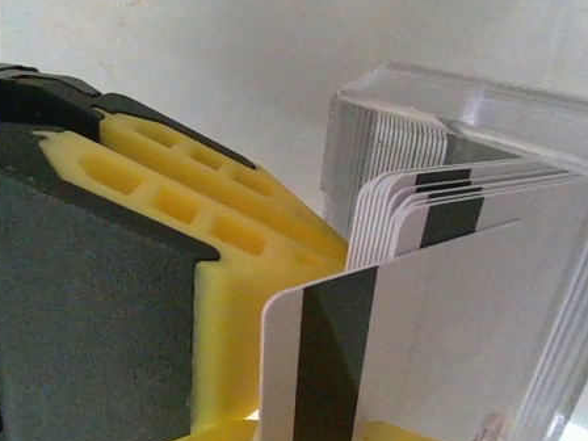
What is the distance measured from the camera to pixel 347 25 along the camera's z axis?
156 mm

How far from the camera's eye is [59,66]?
26.7cm

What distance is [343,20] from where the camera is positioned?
0.156 m

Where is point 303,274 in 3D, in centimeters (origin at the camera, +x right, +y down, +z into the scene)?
(0.2, 0.9, 8.4)

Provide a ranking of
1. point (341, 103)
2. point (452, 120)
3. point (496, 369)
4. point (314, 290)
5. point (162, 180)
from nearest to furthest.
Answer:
point (314, 290) < point (162, 180) < point (496, 369) < point (452, 120) < point (341, 103)

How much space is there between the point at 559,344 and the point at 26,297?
12.2 cm

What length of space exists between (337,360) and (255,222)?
30mm

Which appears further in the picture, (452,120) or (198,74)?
(198,74)

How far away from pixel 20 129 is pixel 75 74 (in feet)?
0.645

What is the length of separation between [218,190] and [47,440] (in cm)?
5.4

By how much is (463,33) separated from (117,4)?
0.154 metres

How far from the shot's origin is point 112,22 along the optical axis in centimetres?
22.9

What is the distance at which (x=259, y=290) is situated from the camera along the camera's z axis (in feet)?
0.250

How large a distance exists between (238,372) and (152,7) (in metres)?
0.175

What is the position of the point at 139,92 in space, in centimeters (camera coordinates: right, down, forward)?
(-6.7, -5.5, 22.9)

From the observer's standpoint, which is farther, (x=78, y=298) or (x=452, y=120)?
(x=452, y=120)

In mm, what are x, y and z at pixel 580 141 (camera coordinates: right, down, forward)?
(68, -19, 122)

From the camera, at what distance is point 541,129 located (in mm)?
127

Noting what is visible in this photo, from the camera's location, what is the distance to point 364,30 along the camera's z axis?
15.2 cm

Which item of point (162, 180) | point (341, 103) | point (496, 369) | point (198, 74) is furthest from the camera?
point (198, 74)

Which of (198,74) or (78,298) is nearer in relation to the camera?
(78,298)

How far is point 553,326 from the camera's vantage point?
0.413 feet

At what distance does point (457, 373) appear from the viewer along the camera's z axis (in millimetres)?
99
